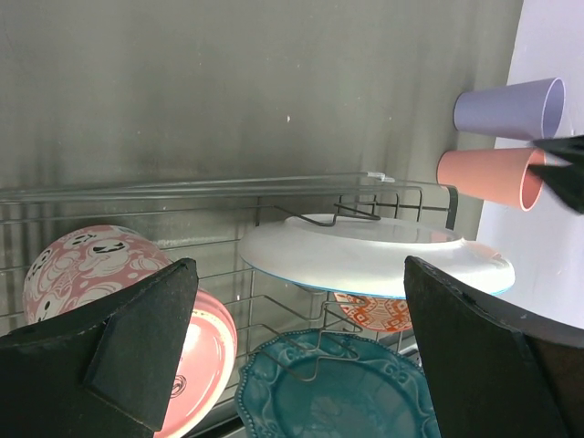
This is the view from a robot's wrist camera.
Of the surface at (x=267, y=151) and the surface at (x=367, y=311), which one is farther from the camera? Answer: surface at (x=367, y=311)
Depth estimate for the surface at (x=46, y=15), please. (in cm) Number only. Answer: 21.7
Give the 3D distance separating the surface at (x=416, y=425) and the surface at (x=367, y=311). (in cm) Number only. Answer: 12.0
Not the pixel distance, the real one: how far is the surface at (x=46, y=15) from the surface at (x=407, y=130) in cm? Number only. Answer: 40.8
